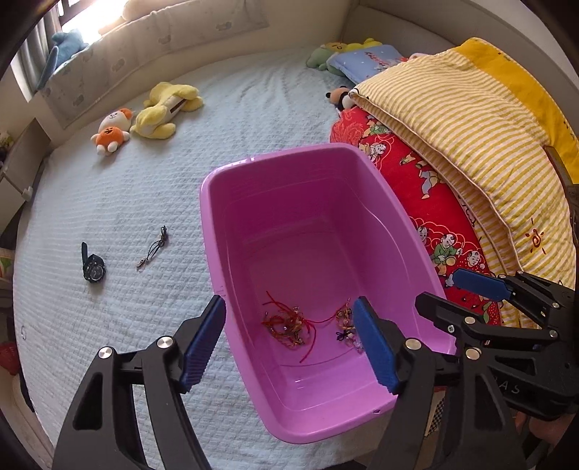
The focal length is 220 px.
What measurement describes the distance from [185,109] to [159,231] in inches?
18.58

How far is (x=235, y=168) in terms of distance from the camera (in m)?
0.29

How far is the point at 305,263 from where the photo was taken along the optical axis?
0.43 meters

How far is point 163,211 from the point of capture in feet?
1.52

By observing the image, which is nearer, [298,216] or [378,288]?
[378,288]

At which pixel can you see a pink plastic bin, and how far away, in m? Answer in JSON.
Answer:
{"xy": [274, 155], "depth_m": 0.302}

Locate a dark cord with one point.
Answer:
(154, 249)

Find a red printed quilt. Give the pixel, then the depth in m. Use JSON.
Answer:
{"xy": [415, 188], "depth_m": 0.299}

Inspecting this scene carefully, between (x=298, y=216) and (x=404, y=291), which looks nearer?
(x=404, y=291)

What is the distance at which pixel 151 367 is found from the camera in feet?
0.21

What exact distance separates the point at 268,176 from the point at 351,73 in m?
0.64

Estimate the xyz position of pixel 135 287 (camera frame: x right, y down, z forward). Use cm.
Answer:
(-33.4, 9.9, 38.9)

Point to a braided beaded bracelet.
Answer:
[344, 318]

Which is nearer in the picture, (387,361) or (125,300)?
(387,361)

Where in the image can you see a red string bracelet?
(285,325)

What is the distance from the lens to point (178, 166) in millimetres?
515

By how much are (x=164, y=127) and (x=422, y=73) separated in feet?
2.29

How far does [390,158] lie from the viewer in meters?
0.33

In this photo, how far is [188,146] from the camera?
54.8cm

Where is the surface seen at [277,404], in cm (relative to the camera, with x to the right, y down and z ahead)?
(-1.5, 18.8, 20.8)

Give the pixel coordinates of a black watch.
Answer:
(93,269)

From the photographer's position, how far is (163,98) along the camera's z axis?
1.818 ft
